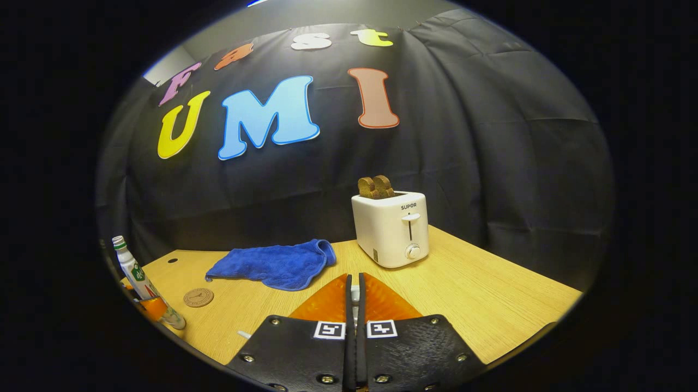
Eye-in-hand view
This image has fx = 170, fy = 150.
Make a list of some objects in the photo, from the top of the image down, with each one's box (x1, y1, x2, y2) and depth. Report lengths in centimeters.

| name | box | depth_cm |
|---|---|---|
| brown letter I | [347, 68, 399, 128] | 54.5 |
| blue letter M | [218, 76, 320, 160] | 46.2 |
| white toaster | [351, 191, 429, 268] | 30.9 |
| blue towel | [205, 239, 336, 291] | 34.6 |

